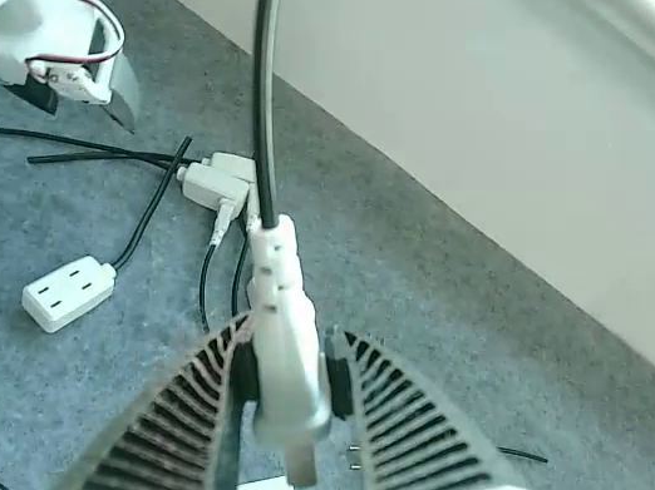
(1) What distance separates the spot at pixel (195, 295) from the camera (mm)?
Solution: 421 mm
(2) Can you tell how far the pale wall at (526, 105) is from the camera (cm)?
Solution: 50.9 cm
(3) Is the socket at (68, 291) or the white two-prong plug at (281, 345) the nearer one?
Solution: The white two-prong plug
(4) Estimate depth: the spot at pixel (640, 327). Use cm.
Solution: 57.9 cm
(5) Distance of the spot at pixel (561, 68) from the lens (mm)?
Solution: 474 mm
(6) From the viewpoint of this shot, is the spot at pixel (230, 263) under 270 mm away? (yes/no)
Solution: No
